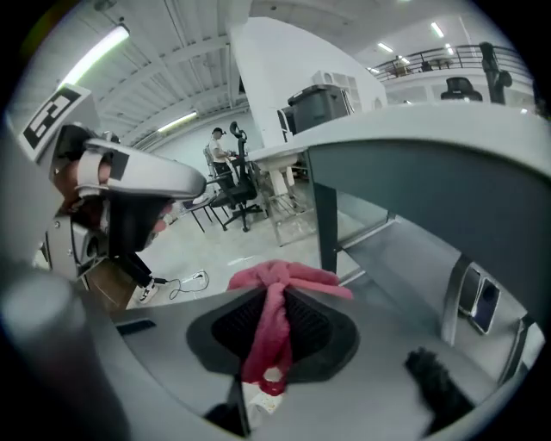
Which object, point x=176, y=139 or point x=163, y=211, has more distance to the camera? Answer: Point x=176, y=139.
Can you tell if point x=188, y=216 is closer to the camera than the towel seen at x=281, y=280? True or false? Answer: False.
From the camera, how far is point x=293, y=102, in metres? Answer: ~1.10 m.
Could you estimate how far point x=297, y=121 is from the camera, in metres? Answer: ~1.23 m.
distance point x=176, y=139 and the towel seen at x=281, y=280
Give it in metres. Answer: ~5.23 m.
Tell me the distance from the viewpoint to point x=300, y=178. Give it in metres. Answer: ~1.73 m.
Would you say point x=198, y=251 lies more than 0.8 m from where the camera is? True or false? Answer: True.
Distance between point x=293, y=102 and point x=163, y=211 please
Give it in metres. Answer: ~1.65 m.
